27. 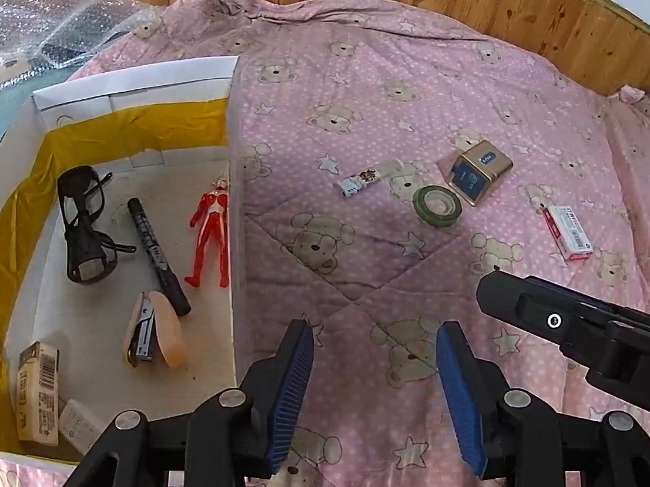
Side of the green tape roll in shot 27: right.
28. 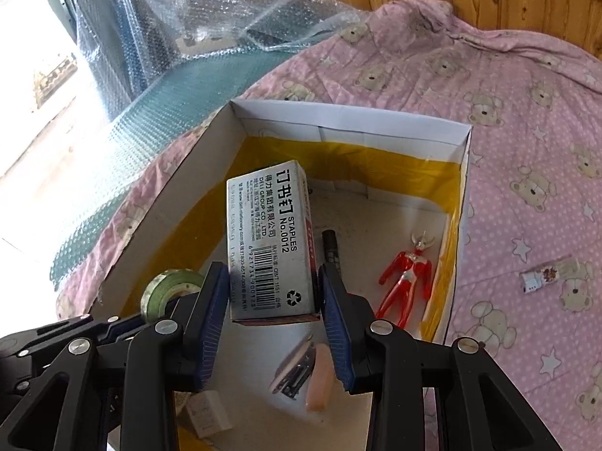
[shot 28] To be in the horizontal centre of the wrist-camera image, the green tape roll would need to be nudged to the right.
